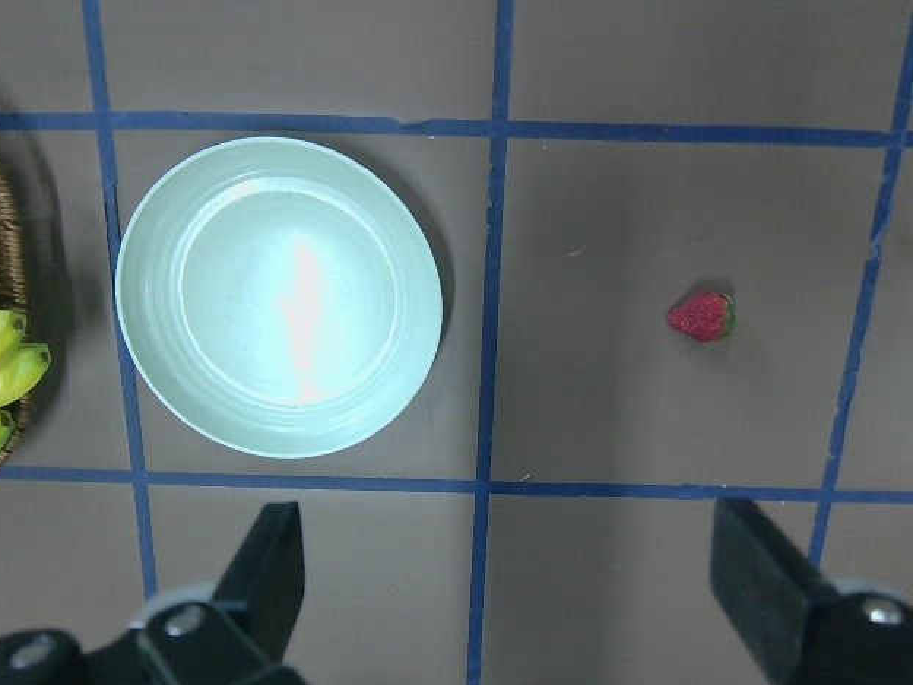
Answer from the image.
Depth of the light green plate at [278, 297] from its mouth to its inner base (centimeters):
1.7
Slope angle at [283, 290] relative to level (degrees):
1
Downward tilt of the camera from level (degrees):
75
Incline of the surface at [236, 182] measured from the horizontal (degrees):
23
